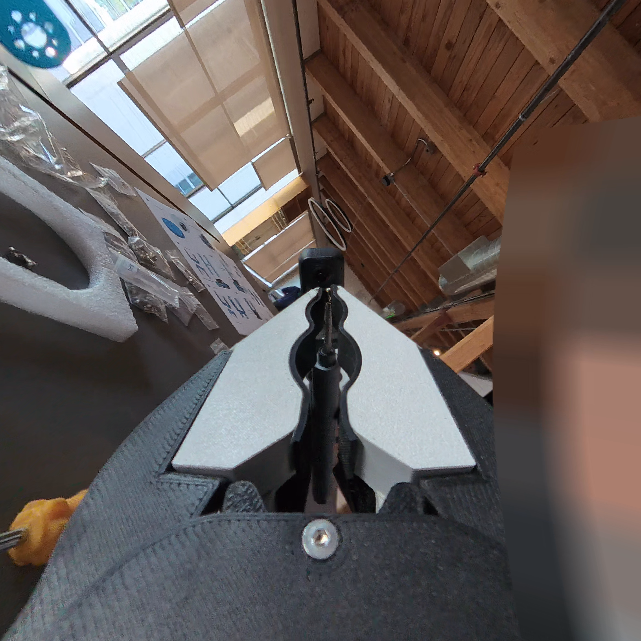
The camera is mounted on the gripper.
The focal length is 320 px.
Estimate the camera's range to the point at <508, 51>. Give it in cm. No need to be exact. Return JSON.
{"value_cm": 218}
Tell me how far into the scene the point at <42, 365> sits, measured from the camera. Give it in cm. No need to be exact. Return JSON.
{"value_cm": 14}
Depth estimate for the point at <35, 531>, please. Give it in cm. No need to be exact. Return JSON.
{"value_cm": 9}
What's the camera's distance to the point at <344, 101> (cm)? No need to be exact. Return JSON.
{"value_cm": 425}
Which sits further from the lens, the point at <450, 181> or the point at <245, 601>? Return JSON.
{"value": "point at <450, 181>"}
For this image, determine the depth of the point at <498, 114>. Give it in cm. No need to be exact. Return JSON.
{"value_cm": 256}
